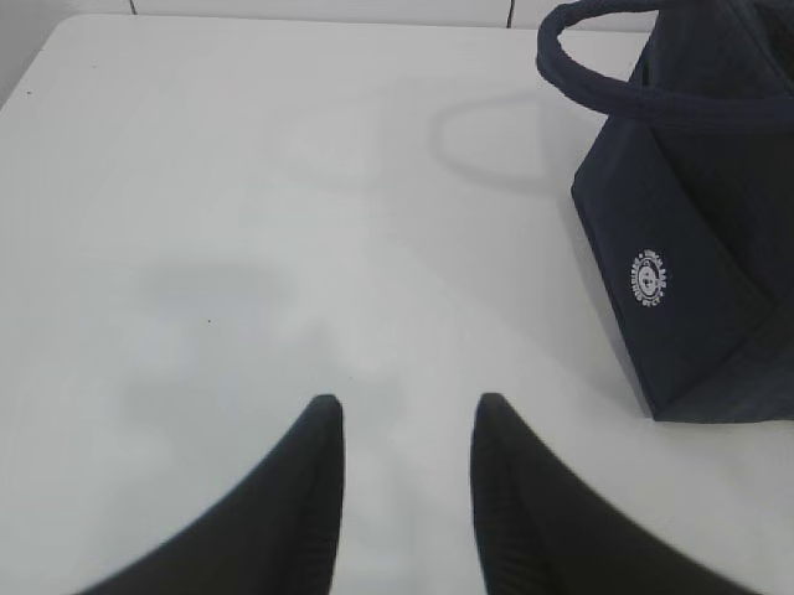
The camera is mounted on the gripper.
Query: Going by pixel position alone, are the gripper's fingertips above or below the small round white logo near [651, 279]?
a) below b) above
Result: a)
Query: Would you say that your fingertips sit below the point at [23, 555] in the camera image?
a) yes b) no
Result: b)
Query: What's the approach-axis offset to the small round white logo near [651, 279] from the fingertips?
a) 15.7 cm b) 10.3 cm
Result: a)
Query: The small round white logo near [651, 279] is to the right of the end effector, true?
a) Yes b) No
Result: a)
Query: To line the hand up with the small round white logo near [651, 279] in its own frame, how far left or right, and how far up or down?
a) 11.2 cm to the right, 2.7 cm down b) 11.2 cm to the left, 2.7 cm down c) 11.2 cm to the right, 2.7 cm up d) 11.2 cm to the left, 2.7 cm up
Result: a)
